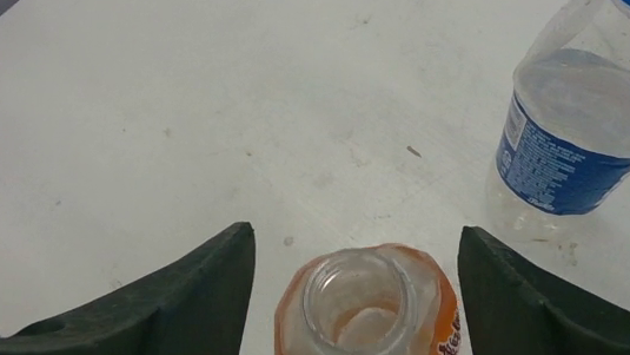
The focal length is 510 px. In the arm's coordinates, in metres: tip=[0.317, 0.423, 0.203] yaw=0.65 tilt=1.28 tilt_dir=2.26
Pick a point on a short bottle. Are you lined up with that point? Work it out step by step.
Short bottle: pixel (617, 67)
Going straight down, the gripper lands at: (396, 322)
Gap right in the image ~ 0.088 m
Gap up in the image ~ 0.058 m
Image right, in the arm's axes = (cos(yaw), sin(yaw)) = (cos(0.65), sin(0.65)) = (0.796, 0.605)
Image up, in the arm's axes = (-sin(yaw), cos(yaw)) = (-0.605, 0.796)
Move = gap right * image right + gap up * image up = 0.088 * (0.796, 0.605) + 0.058 * (-0.605, 0.796) = (0.035, 0.099) m
Goal = tip + move = (0.317, 0.423) + (0.035, 0.099) = (0.352, 0.522) m
Length of the move = sqrt(0.035**2 + 0.099**2) = 0.105 m
Lined up (within 0.02 m)? 0.105 >= 0.02, so no
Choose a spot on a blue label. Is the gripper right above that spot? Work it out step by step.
Blue label: pixel (562, 178)
Going straight down, the gripper lands at: (396, 322)
Gap right in the image ~ 0.086 m
Gap up in the image ~ 0.050 m
Image right, in the arm's axes = (cos(yaw), sin(yaw)) = (cos(0.65), sin(0.65)) = (0.796, 0.605)
Image up, in the arm's axes = (-sin(yaw), cos(yaw)) = (-0.605, 0.796)
Move = gap right * image right + gap up * image up = 0.086 * (0.796, 0.605) + 0.050 * (-0.605, 0.796) = (0.038, 0.092) m
Goal = tip + move = (0.317, 0.423) + (0.038, 0.092) = (0.355, 0.515) m
Length of the move = sqrt(0.038**2 + 0.092**2) = 0.100 m
Lined up (within 0.02 m)? 0.100 >= 0.02, so no
